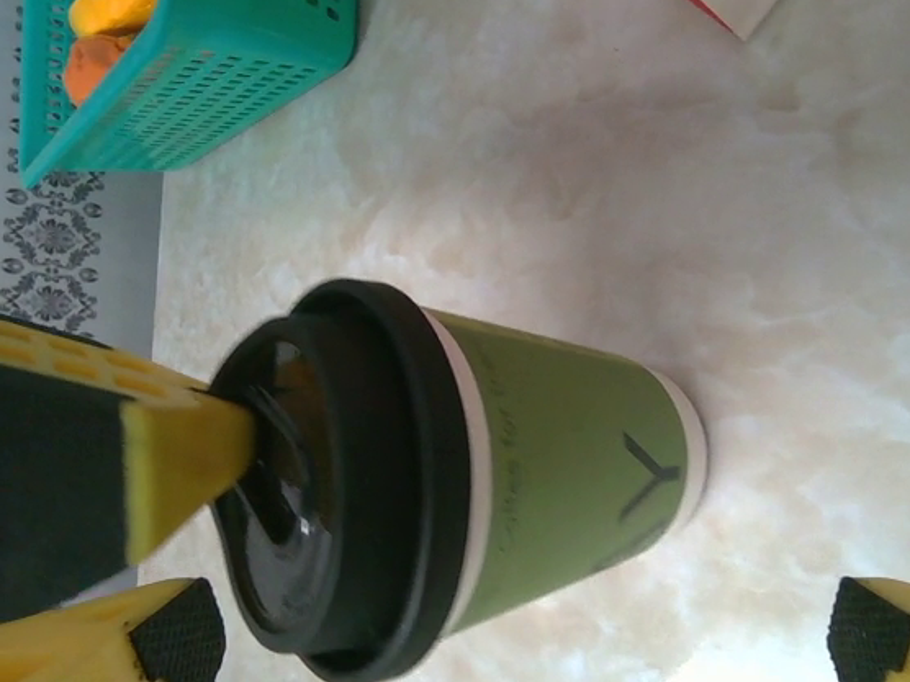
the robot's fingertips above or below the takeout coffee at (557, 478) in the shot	Below.
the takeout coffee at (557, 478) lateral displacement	Right: 7 millimetres.
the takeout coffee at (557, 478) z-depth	138 millimetres.
